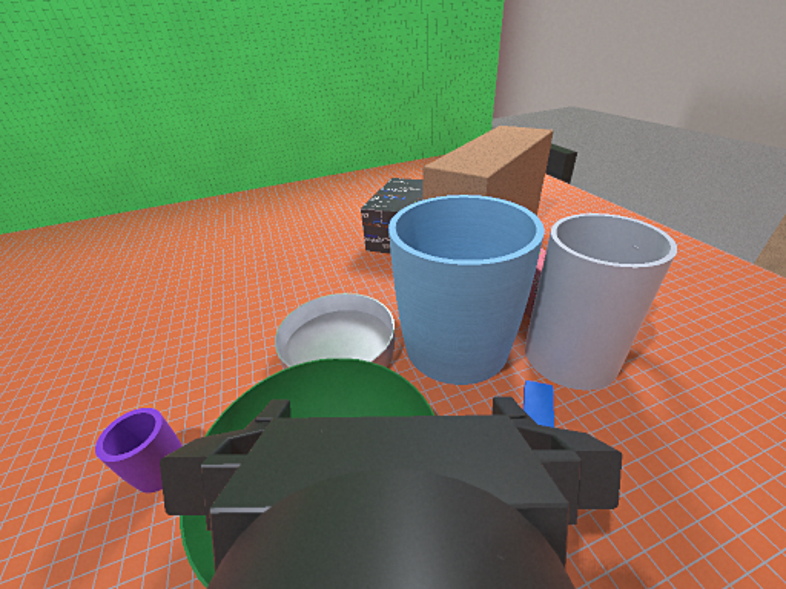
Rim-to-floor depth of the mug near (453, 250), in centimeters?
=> Approx. 10.3 centimetres
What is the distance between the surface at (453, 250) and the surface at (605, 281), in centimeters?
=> Approx. 11.4 centimetres
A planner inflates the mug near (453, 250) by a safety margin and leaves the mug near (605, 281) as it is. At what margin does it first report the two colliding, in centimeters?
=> Approx. 0.6 centimetres
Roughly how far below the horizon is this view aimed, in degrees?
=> Approx. 37 deg
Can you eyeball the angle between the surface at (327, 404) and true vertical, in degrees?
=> Approx. 41 deg
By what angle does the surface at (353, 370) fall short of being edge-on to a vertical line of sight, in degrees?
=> Approx. 10 deg
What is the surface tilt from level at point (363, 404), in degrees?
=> Approx. 50 deg
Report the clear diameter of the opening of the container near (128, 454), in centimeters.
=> Approx. 2.5 centimetres
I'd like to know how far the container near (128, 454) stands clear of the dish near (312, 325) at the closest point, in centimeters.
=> Approx. 7.4 centimetres
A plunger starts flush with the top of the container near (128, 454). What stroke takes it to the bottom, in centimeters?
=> Approx. 3.3 centimetres
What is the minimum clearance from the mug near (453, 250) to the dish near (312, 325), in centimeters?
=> Approx. 0.5 centimetres
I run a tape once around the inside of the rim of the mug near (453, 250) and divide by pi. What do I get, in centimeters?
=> Approx. 8.5 centimetres
